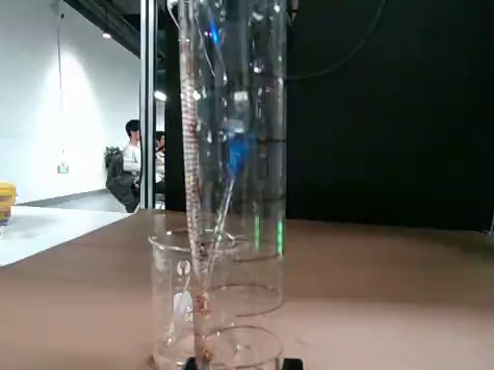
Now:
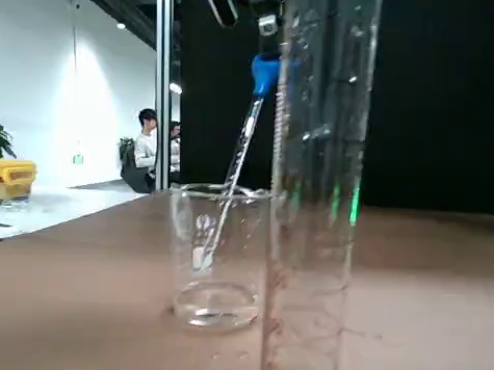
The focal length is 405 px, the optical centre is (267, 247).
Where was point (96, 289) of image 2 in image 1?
[73, 335]
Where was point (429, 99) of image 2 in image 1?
[412, 117]
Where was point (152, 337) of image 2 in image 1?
out of view
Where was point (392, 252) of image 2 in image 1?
[377, 279]
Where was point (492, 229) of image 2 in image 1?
[476, 248]
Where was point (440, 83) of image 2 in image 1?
[423, 102]
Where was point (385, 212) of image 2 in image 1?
[370, 230]
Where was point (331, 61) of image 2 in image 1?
moved
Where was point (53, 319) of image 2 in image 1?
out of view
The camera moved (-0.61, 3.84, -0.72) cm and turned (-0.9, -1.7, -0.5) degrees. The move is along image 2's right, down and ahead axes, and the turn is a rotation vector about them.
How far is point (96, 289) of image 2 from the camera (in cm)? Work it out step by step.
Same point in image 1: (73, 335)
Lens distortion: small
Corrected for the turn = (73, 335) rotated by (0.9, 1.7, 0.5) degrees = (87, 326)
Disparity in y = 326 − 289 = 37 px
Pixels from centre = 326 − 247 = 79 px
Depth = (focal length × move down − pixels from centre × move ahead) / disparity = (405 × 3.84 − 79 × (-0.72)) / 37 = (1555.2 − (-56.88)) / 37 = 1612.08 / 37 = 43.6 cm
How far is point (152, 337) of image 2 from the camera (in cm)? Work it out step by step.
Same point in image 1: out of view, so can't triangulate
Depth by eye ≈ 33.7 cm
